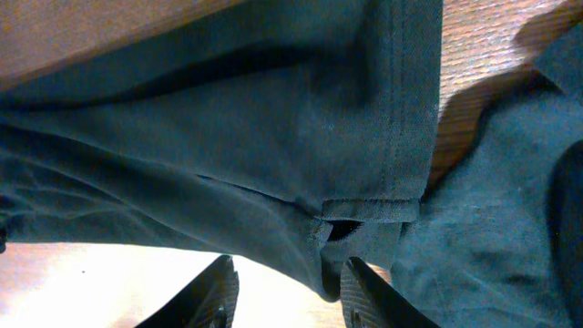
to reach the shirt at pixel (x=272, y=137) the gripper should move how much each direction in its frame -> For the tool tip to get to the shirt at pixel (x=272, y=137), move it 0.4 inches left, 0.7 inches up and 3.1 inches forward.
